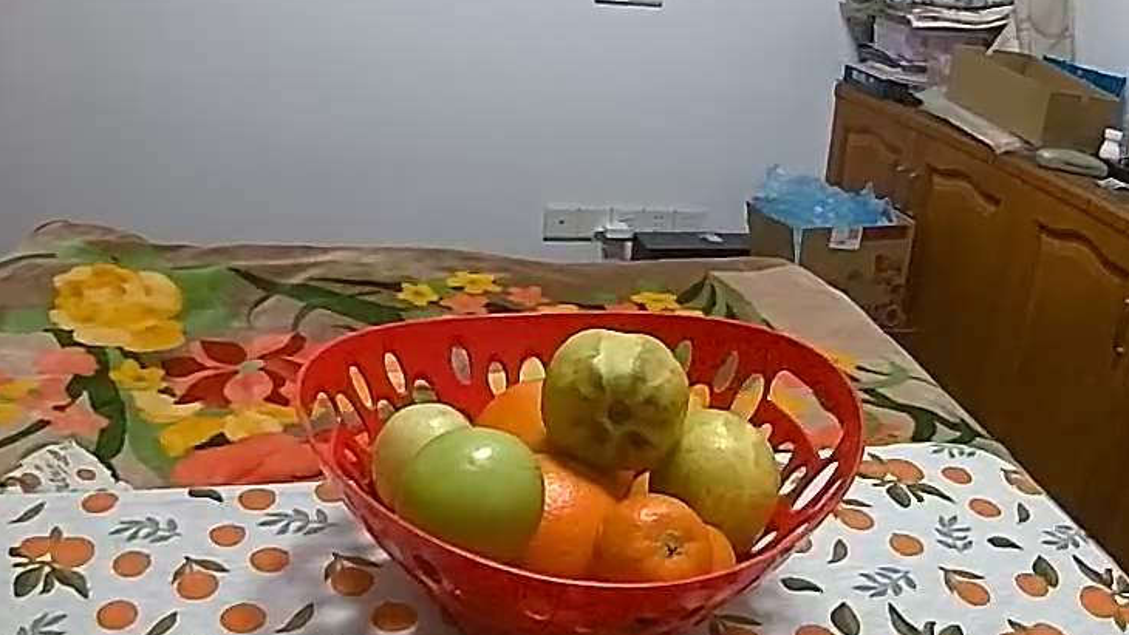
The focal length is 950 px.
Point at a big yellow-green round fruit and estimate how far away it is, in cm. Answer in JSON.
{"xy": [616, 391], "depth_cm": 37.3}
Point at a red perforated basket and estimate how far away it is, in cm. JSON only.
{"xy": [565, 621], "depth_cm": 34.2}
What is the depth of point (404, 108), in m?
2.154
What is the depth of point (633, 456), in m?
0.385
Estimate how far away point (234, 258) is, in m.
1.462
